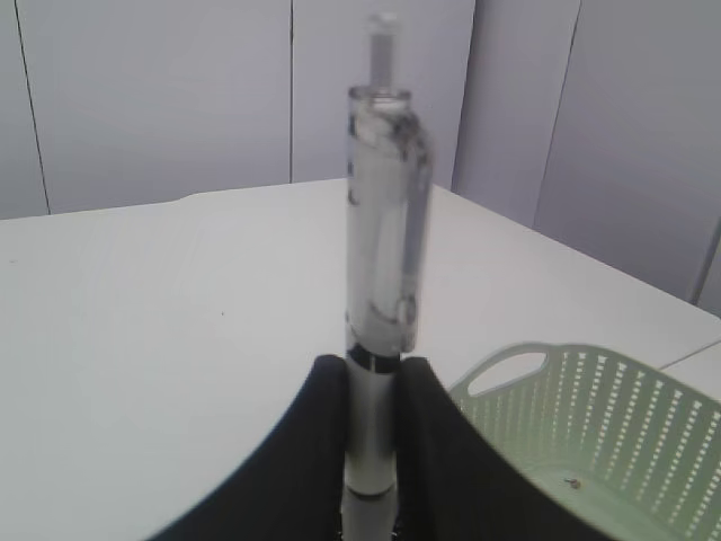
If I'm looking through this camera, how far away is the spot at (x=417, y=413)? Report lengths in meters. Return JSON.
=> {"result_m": 0.093}
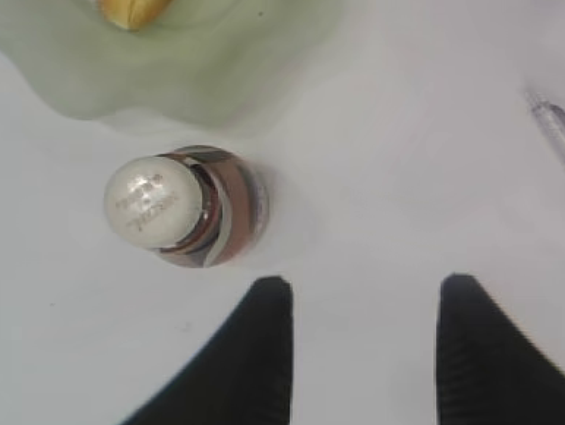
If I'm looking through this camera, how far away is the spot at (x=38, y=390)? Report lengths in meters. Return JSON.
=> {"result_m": 0.425}
